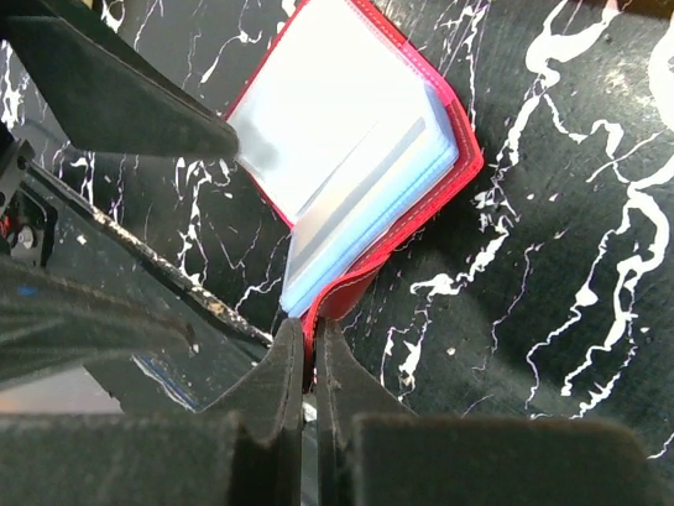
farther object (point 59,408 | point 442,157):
Point 59,408.
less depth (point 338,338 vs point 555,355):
Point 338,338.
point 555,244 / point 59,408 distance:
43.9 cm.
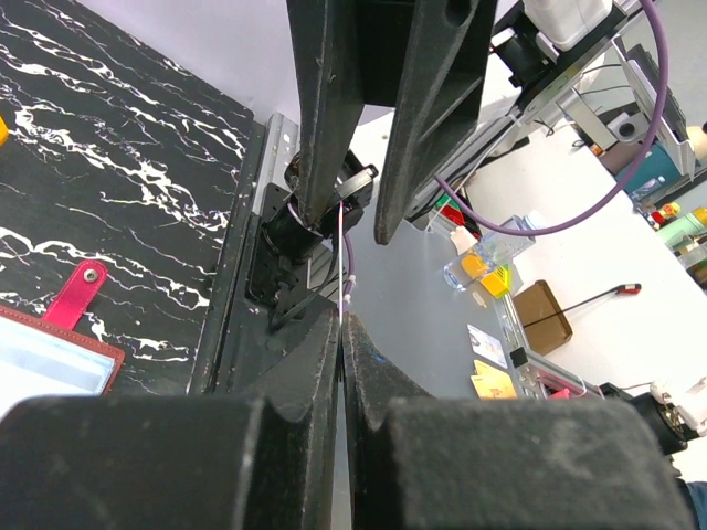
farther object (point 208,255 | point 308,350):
Point 208,255.
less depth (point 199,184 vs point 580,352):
Point 199,184.
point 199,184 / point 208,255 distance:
10.2 cm.
